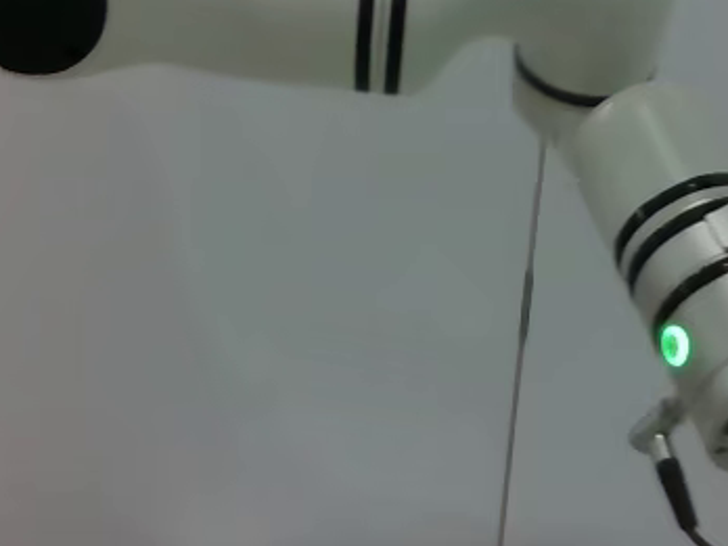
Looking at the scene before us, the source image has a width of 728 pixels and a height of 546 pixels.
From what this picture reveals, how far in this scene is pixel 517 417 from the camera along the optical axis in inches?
31.49

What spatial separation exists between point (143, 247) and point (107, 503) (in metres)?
0.153

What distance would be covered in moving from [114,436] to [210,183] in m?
0.160

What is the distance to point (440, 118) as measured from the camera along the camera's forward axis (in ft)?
2.533

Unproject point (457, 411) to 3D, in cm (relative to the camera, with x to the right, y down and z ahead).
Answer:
(5.8, 8.7, 79.3)

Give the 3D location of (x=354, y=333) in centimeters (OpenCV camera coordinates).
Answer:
(-0.6, 3.7, 77.8)

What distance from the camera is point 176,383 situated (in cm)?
76.4

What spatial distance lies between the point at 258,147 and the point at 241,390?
0.146 m

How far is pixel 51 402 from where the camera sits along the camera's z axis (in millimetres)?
756

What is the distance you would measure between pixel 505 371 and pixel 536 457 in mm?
61

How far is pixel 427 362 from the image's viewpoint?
0.787 m

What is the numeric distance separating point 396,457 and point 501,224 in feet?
0.522

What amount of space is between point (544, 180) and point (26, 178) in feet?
1.008

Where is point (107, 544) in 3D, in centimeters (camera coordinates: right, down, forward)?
(-15.2, 16.2, 76.7)

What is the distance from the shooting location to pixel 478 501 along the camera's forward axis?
802 millimetres

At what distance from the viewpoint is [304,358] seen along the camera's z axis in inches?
30.52

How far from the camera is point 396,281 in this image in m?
0.779

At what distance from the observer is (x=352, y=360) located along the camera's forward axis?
0.780 m
